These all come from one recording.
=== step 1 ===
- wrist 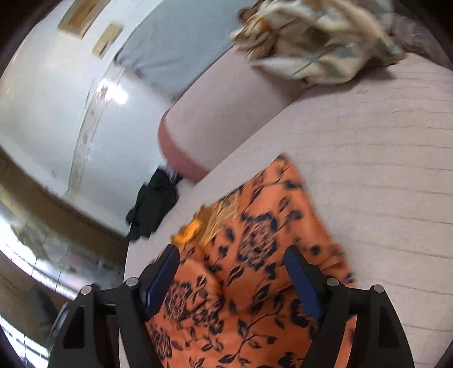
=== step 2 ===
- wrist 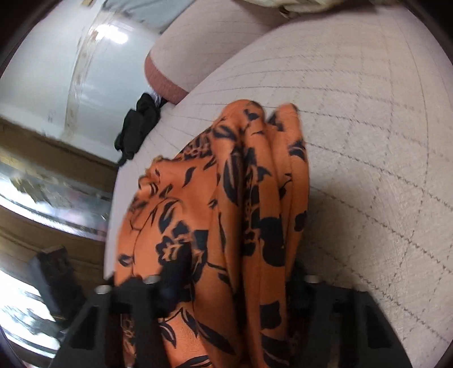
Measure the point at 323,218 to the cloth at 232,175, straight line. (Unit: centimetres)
6.1
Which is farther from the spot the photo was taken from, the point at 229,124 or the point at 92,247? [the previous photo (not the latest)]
point at 92,247
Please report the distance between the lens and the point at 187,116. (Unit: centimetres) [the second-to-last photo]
43.8
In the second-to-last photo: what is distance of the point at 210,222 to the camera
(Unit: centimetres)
33.0
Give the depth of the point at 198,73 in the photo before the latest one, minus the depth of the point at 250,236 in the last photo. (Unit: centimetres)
35.9
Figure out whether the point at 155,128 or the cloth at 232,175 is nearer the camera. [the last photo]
cloth at 232,175
